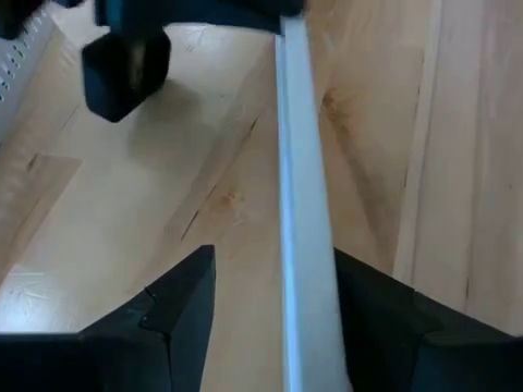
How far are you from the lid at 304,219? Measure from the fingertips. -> About 2.3 centimetres straight-line.
